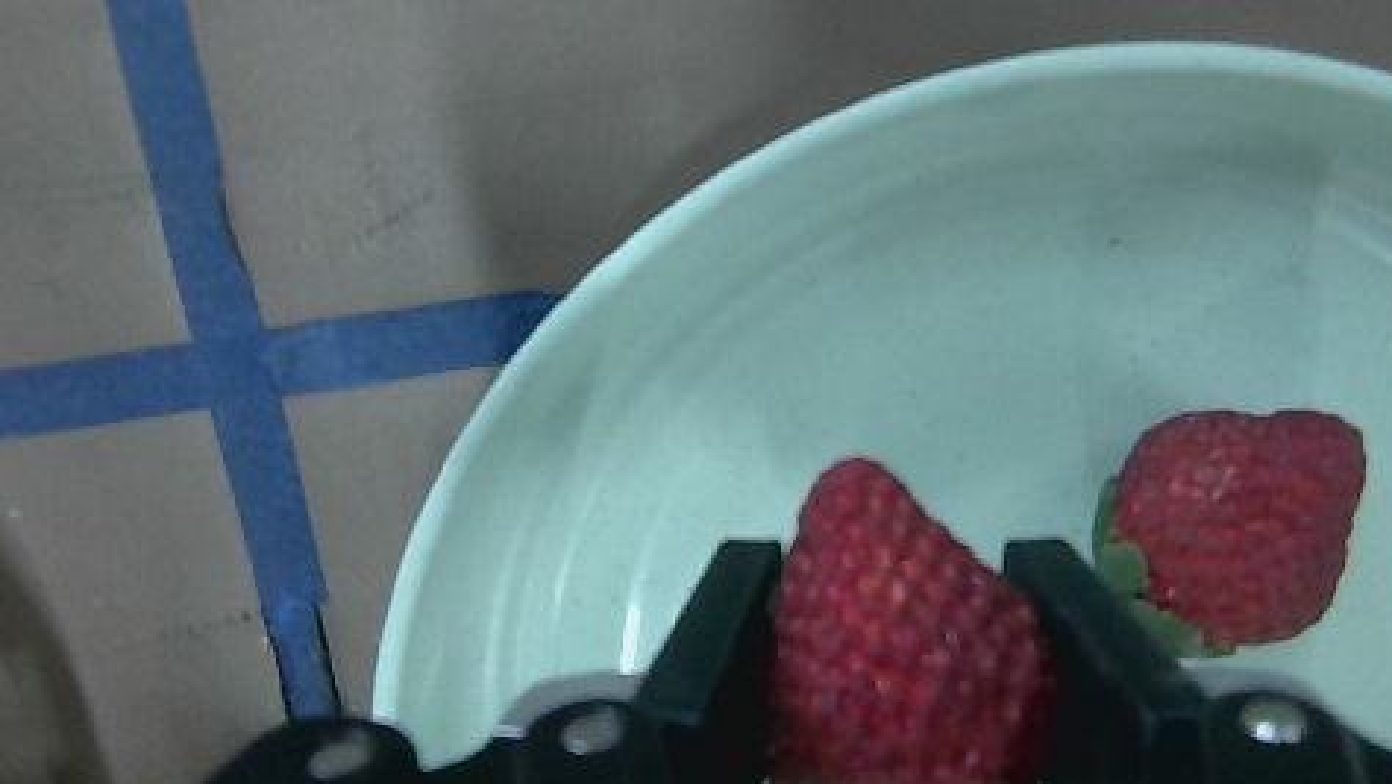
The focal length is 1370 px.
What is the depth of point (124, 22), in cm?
17.6
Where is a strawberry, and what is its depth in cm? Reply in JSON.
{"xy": [914, 670], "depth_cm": 13.1}
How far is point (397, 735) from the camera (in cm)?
11.0
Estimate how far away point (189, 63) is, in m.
0.18
